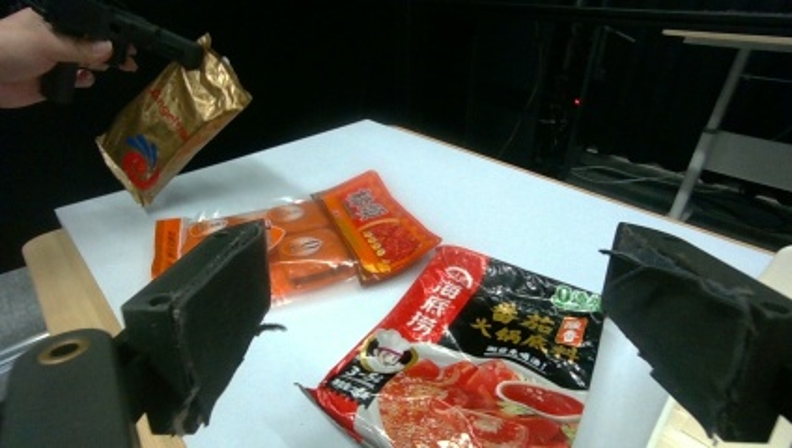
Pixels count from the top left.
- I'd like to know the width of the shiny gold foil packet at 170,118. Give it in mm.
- 90 mm
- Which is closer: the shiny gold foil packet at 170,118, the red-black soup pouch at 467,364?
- the red-black soup pouch
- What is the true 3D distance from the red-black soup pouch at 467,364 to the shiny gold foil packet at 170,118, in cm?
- 39.3 cm
